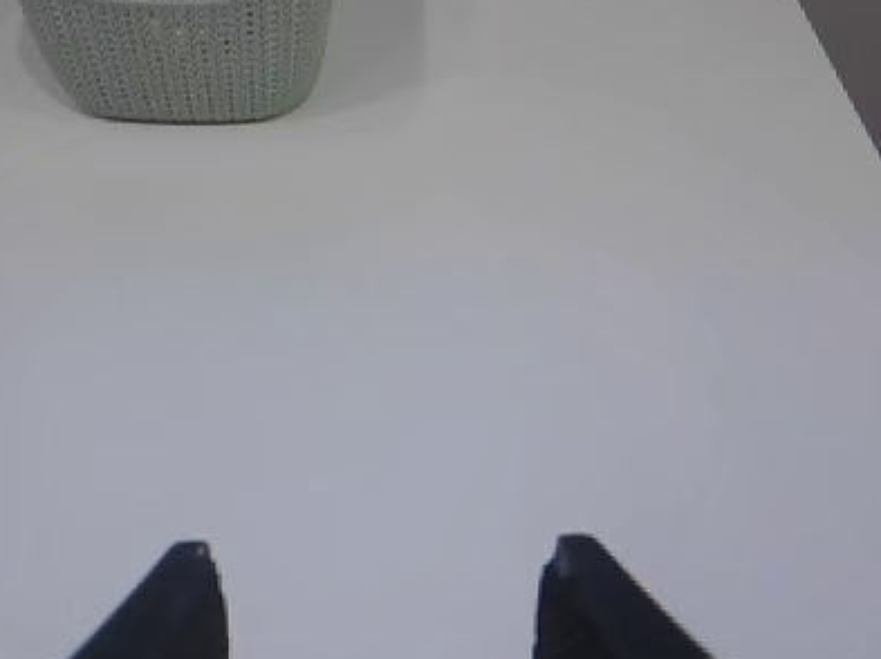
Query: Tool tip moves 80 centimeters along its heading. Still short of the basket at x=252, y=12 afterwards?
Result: nope
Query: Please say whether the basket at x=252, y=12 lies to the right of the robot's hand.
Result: nope
